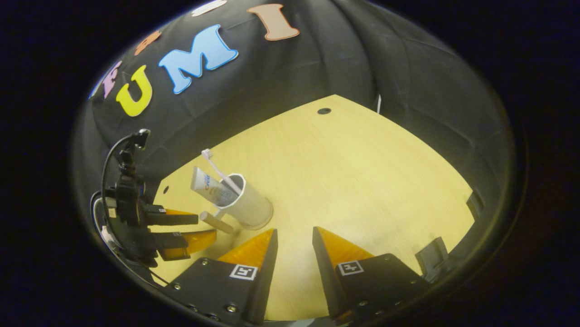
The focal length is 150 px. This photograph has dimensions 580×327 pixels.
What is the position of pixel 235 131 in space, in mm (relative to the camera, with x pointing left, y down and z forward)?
(278, -203, 681)

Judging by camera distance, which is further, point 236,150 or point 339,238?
point 236,150

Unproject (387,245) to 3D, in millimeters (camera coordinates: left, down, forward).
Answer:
(-155, 141, 163)

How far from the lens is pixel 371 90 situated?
58.8cm

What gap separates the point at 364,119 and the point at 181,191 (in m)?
0.79

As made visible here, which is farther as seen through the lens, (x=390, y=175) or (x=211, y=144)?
(x=211, y=144)

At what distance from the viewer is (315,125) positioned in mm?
485

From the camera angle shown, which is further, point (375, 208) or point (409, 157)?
point (409, 157)

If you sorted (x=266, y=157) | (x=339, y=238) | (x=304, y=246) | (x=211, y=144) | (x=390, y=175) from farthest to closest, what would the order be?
(x=211, y=144) > (x=266, y=157) > (x=390, y=175) > (x=304, y=246) > (x=339, y=238)

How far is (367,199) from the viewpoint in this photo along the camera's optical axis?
238mm

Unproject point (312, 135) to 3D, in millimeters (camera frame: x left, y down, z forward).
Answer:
(-70, -113, 444)

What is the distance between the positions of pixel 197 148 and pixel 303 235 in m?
0.74

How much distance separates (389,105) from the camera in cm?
53.2

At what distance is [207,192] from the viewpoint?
0.621ft

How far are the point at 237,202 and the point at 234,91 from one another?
57.5 centimetres

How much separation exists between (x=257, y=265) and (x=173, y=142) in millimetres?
844

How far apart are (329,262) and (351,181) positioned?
226mm

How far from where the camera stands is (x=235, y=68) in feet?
1.49

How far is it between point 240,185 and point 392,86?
71.9 cm

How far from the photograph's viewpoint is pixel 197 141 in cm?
64.9

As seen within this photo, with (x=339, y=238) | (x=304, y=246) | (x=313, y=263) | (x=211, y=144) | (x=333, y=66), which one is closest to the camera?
(x=339, y=238)

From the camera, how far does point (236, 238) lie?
0.872ft

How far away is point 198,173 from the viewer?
0.18m
